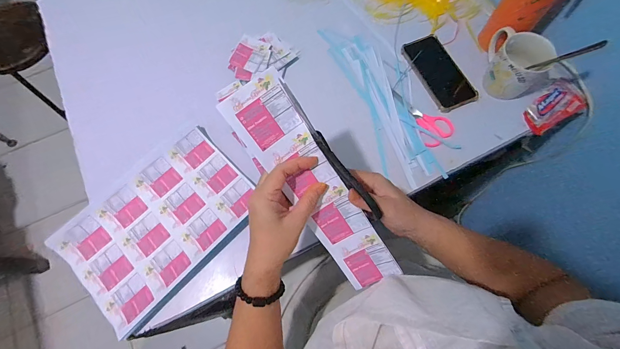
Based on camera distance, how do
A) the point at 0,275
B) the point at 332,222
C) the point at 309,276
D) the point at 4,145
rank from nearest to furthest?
the point at 332,222
the point at 309,276
the point at 0,275
the point at 4,145

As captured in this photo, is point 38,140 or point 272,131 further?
point 38,140

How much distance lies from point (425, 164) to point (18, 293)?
1.574m

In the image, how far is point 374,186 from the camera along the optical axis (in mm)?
373

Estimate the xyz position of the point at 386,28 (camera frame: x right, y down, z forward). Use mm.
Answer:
(162, -308, 629)

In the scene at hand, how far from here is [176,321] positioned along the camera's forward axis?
1.614 ft

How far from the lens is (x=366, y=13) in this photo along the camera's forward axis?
25.57 inches

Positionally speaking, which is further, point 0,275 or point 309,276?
point 0,275

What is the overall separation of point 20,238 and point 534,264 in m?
1.787

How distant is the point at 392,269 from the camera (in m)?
0.373

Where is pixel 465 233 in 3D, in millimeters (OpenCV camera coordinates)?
(204, 78, 390)

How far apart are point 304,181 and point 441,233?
0.601 ft

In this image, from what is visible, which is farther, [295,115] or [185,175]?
[185,175]

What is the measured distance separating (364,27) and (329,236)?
1.595ft

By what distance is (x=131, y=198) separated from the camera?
0.512m

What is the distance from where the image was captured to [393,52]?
23.70 inches

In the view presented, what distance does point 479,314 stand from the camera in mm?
278

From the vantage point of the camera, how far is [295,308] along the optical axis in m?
0.558

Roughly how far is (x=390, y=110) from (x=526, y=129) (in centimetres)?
26.1

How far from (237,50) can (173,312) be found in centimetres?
49.6

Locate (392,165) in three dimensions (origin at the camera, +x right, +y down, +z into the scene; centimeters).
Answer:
(15.0, -1.6, 53.8)

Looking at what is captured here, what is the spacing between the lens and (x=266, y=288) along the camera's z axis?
13.19 inches

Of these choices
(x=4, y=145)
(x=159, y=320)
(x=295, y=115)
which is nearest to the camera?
(x=295, y=115)
